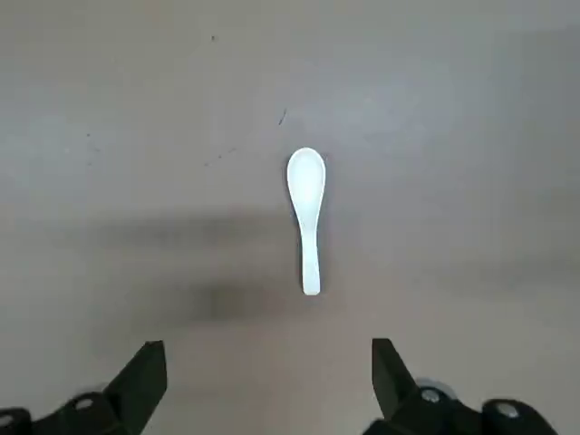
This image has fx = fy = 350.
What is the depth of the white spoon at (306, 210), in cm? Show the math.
Real size ≈ 14.5 cm
Endpoints: (306, 148), (306, 294)
Apparent size = 294 − 148 = 146 px
Distance from the camera = focal length × real size ÷ apparent size = 350 × 14.5 ÷ 146 = 34.8 cm
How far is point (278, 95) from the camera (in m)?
0.334
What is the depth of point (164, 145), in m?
0.342
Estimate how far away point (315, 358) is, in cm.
37.3
